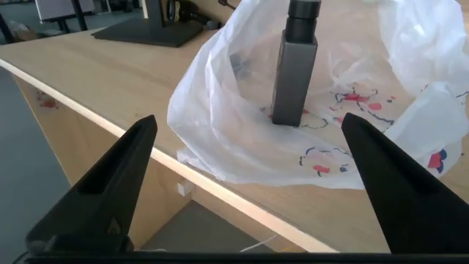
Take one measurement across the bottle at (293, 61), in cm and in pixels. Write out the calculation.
True size ~ 3.3 cm
Opposite edges: (279, 59), (313, 64)
Apparent size = sqrt((313 - 279)**2 + (64 - 59)**2) = 34 px
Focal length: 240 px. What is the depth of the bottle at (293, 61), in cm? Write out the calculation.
Depth = focal length * true size / apparent size = 240 * 3.3 / 34 = 23.3 cm
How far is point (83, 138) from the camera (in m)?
0.71
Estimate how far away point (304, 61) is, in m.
0.23
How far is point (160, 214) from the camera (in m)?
1.11
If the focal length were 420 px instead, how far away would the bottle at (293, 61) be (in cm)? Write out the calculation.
Depth = focal length * true size / apparent size = 420 * 3.3 / 34 = 40.8 cm
